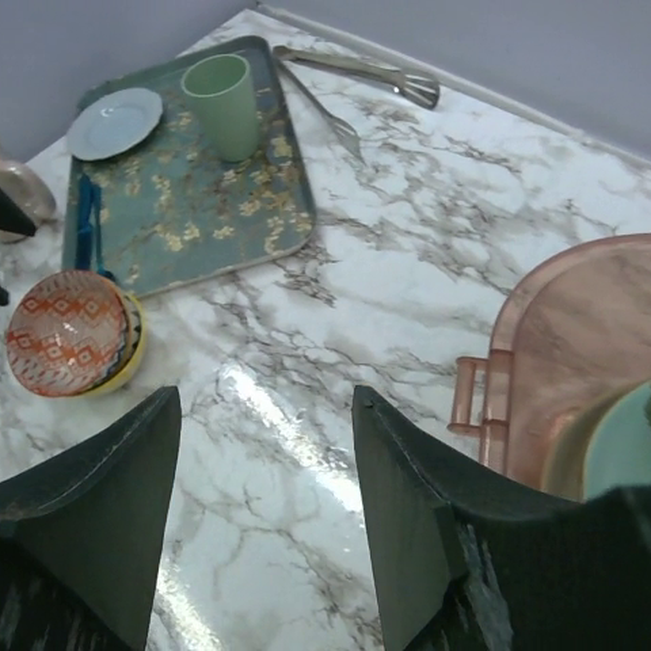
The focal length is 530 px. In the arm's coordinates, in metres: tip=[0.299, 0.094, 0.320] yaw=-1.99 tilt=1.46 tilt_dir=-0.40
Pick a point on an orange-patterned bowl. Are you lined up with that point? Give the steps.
Orange-patterned bowl: pixel (68, 332)
Going straight down, the gripper lands at: (361, 575)
Error right in the image ≈ -0.265 m
Error up in the image ≈ 0.221 m
Image right, in the arm's axes = (cos(yaw), sin(yaw)) = (cos(-1.99), sin(-1.99)) = (-0.407, -0.913)
Image up, in the arm's axes = (-sin(yaw), cos(yaw)) = (0.913, -0.407)
Move = error right × image right + error up × image up = -0.265 × (-0.407, -0.913) + 0.221 × (0.913, -0.407) = (0.310, 0.152) m
New position = tip + move = (0.299, 0.094) + (0.310, 0.152) = (0.609, 0.246) m
Length of the move = √(0.310² + 0.152²) = 0.345 m
Lined up (within 0.02 m)? 0.345 ≥ 0.02, so no
